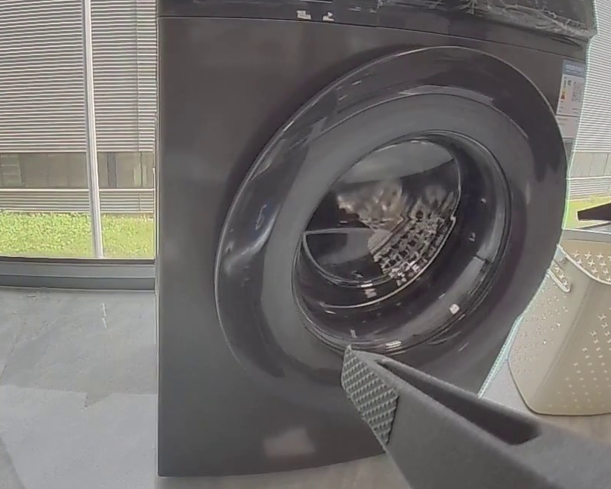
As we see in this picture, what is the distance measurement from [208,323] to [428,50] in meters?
0.386

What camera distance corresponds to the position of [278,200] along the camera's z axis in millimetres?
406

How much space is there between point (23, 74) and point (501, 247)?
1063 millimetres

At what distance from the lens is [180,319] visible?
446 millimetres

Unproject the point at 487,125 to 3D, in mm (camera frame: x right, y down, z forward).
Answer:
(227, -131, 475)

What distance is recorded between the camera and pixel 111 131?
0.890m

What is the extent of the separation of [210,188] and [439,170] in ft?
0.952

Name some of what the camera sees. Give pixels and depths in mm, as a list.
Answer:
- machine (362, 188): 472 mm

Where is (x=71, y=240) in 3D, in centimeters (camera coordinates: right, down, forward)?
(-65.5, 1.0, 99.3)

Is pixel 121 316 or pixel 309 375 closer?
pixel 309 375

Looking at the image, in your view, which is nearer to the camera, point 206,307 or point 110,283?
point 206,307

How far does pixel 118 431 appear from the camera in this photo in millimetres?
671

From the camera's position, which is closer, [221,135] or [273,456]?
[221,135]

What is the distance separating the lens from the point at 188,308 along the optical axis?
1.450 ft

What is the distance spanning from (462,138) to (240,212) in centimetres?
28.2

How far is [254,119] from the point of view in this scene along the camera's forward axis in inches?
14.36

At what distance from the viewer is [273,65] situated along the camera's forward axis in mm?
345

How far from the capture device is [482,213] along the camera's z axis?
54.6 cm
